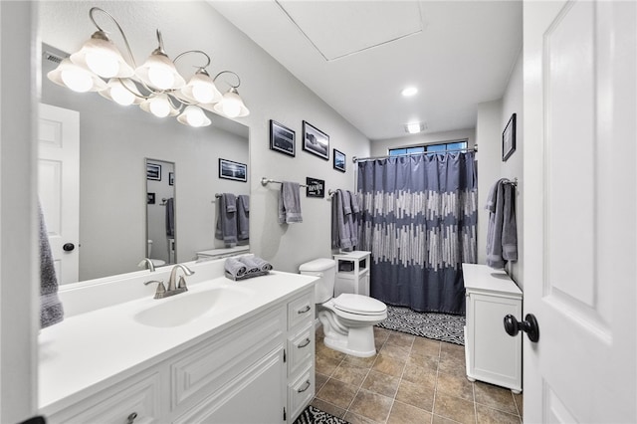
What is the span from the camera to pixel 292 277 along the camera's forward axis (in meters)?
1.55

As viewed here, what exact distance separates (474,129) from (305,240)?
2862mm

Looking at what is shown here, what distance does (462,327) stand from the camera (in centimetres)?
258

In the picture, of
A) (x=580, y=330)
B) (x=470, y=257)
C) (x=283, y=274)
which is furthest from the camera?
(x=470, y=257)

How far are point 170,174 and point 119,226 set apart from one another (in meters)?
0.34

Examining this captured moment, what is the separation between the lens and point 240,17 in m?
1.57

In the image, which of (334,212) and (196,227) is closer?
(196,227)

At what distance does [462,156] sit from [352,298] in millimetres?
2073

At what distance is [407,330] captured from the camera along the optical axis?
8.29ft

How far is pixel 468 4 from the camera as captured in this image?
1.44 m

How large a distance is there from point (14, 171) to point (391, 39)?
2037 mm

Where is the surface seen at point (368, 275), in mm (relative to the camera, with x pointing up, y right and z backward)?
(-799, 635, -3156)

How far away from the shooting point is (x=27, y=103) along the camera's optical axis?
258mm

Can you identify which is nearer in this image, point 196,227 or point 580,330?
point 580,330

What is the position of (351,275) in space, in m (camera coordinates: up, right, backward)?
(-0.71, 0.38, -2.82)

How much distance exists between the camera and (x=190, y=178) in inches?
55.5

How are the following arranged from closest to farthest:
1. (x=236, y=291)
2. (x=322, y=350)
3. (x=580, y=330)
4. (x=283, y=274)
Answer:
(x=580, y=330) < (x=236, y=291) < (x=283, y=274) < (x=322, y=350)

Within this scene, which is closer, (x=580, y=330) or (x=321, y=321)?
(x=580, y=330)

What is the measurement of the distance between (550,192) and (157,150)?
1525 mm

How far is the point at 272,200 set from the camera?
1970mm

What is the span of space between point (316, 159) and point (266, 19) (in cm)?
124

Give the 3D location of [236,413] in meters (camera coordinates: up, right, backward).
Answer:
(-0.78, -0.32, -0.97)

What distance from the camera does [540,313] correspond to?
0.61m
